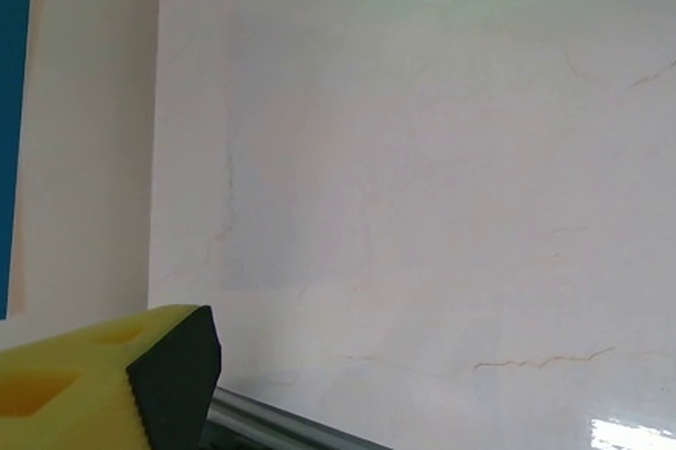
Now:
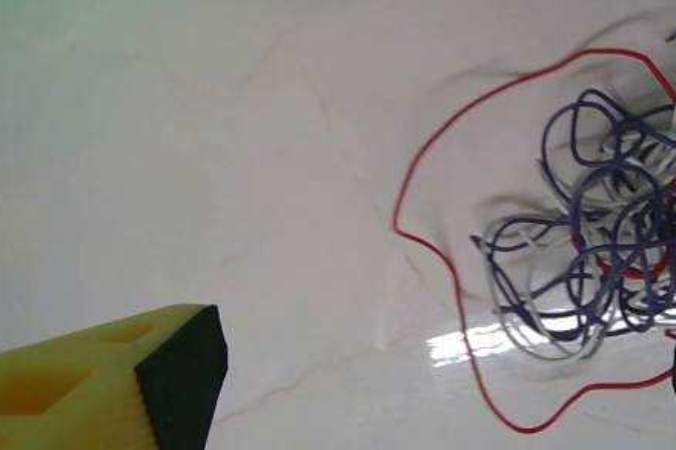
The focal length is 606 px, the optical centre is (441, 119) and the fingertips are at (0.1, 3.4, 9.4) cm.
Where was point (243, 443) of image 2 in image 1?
[511, 391]
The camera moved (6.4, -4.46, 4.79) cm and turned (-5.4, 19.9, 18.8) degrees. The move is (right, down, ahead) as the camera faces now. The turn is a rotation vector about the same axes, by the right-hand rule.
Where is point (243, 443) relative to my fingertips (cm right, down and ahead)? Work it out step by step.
Match in image 1: (511, 391)
Lens distortion: small
Corrected for the turn = (511, 391) rotated by (5.4, -19.9, -18.8) degrees = (376, 323)
Parallax in x = 376 - 243 = 133 px
Pixels from centre = 376 - 441 = -65 px
Depth = (focal length * move right - pixels from centre * move ahead) / parallax = (606 * 6.4 - (-65) * 4.79) / 133 = (3878.4 - (-311.35)) / 133 = 4189.75 / 133 = 31.5 cm
Right of the camera ≈ -10.4 cm
Down from the camera ≈ 17.0 cm
Offset = (right, down, depth) - fingertips = (-10.4, 17.0, 31.5) - (0.1, 3.4, 9.4) = (-10.5, 13.6, 22.1) cm
Would closing now pinch that exact spot? no
